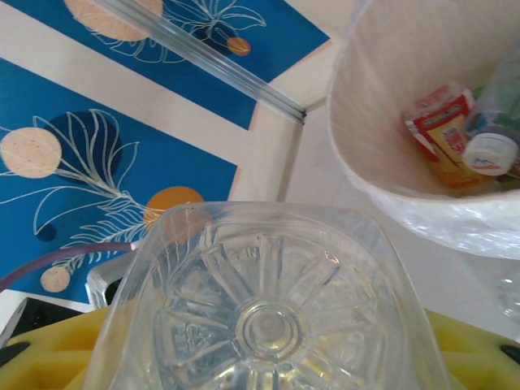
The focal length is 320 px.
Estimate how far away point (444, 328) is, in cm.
7.2
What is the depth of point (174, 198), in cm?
76.6
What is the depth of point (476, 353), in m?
0.062
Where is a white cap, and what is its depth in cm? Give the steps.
Pixel: (490, 154)
Opposite edges: (482, 174), (498, 134)
Apparent size = sqrt((498 - 482)**2 + (174 - 134)**2) = 43 px
Physical size ~ 3.2 cm
Distance from the camera = focal length * physical size / apparent size = 320 * 3.2 / 43 = 23.8 cm
